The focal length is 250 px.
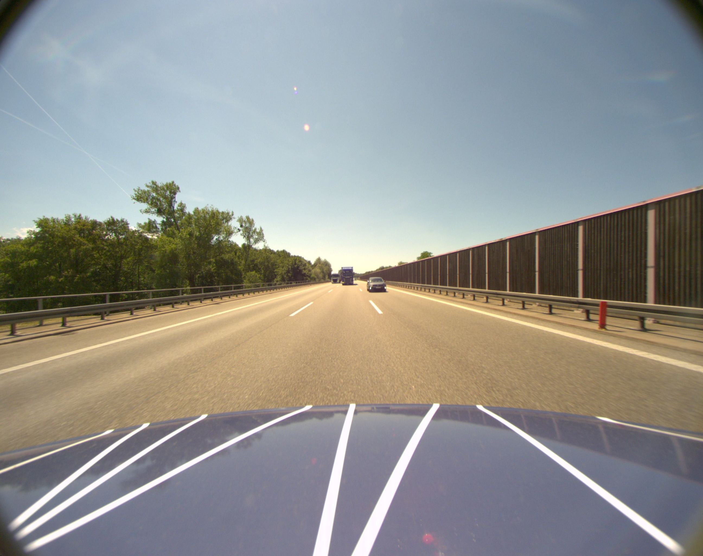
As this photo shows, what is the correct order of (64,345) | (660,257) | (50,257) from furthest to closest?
(50,257) → (64,345) → (660,257)

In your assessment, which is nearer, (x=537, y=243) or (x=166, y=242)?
(x=537, y=243)

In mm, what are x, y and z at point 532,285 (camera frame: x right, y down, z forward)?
(8023, 198, 11017)

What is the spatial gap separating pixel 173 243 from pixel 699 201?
70076mm

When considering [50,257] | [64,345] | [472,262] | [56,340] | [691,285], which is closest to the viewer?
[691,285]

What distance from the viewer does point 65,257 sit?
188 feet

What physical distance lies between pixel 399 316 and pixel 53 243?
80298 mm

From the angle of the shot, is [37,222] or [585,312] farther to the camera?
[37,222]

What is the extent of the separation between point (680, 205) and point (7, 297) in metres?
98.6

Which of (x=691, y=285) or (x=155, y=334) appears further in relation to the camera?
(x=155, y=334)

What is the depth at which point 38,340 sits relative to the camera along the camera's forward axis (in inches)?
289

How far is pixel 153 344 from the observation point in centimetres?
676

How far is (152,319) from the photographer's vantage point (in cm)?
1133

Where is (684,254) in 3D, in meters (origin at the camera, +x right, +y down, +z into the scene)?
(8.05, -0.64, 5.99)

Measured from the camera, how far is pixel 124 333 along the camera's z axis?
8374mm

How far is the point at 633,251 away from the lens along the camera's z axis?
23.0ft

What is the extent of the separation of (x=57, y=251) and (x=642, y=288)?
8352 cm

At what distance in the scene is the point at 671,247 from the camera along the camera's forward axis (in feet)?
20.4

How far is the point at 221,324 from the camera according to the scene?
31.3ft

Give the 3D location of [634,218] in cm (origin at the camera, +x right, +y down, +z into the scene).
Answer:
(798, -177, 700)

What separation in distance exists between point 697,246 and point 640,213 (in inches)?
63.2

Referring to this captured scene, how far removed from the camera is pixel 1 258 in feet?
178

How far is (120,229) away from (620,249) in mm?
84207
